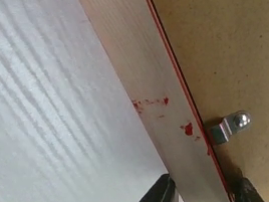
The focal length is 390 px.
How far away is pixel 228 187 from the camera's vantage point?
0.486 ft

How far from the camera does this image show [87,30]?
0.409ft

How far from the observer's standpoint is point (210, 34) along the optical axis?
124 millimetres

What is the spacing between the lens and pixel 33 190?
0.510ft

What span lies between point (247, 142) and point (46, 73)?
0.243 ft

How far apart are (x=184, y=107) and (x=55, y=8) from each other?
49 mm

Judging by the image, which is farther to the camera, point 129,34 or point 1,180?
point 1,180

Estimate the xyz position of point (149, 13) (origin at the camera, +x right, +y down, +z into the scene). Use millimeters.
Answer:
(5, -26, 119)

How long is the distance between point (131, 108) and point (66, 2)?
40 millimetres

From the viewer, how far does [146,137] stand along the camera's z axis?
142 mm

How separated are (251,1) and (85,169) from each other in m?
0.084

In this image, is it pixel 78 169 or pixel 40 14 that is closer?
pixel 40 14

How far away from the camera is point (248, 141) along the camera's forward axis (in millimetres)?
140

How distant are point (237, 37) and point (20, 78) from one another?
0.232 ft

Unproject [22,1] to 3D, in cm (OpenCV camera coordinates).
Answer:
(-3.2, -2.8, 12.1)

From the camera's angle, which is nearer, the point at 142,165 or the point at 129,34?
the point at 129,34

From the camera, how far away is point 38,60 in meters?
0.130

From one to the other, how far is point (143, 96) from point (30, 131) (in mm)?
43

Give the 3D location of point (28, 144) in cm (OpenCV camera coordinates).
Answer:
(-3.7, 1.6, 14.5)

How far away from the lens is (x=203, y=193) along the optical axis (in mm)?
143

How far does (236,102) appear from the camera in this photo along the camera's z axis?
5.26 inches
